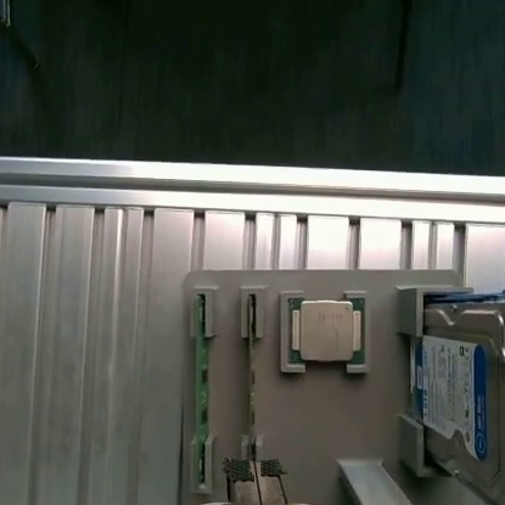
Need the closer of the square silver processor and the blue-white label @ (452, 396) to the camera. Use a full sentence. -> The nearer to the camera, of the square silver processor and the blue-white label @ (452, 396), is the blue-white label.
